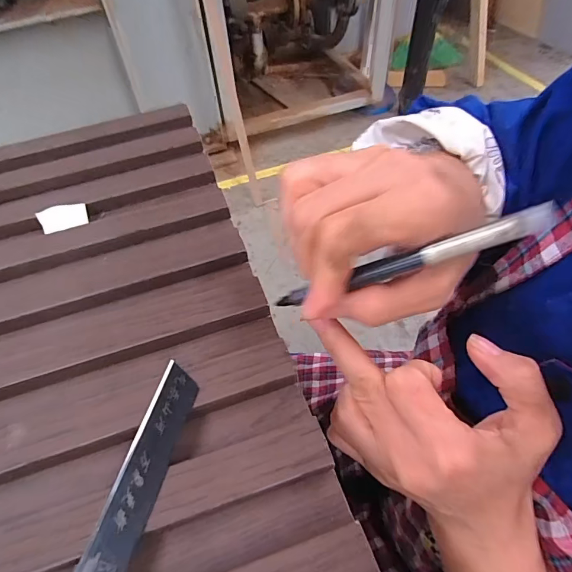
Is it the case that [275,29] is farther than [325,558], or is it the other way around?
[275,29]

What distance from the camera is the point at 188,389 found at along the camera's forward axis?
0.542 ft

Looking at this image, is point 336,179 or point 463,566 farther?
point 463,566

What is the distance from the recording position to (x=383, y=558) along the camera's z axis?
0.41 metres

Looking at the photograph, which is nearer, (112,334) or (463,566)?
(112,334)

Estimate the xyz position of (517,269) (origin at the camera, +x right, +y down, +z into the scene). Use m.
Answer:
(0.155, -0.009, 0.275)

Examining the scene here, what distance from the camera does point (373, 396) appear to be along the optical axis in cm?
19.1

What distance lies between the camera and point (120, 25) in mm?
1433

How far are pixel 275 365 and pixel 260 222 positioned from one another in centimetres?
132.6

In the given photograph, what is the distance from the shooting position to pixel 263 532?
0.451 feet

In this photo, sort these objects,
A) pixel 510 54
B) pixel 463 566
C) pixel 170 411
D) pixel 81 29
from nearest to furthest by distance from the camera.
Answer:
pixel 170 411 < pixel 463 566 < pixel 81 29 < pixel 510 54

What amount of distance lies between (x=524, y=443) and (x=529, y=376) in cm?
3.2

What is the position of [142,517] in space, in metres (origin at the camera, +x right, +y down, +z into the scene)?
(-0.051, 0.082, 0.133)

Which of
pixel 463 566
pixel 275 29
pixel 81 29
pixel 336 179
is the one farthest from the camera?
pixel 275 29

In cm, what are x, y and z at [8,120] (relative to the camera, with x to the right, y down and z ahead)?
(-113.2, -66.3, 163.4)

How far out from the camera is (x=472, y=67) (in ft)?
6.51

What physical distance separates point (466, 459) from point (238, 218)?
1333mm

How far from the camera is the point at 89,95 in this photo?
1.67m

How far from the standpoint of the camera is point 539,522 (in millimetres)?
206

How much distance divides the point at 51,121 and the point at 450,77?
71.18 inches

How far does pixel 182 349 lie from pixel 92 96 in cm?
184.7

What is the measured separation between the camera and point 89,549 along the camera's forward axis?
128 mm

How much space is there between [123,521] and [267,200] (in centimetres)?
150.6
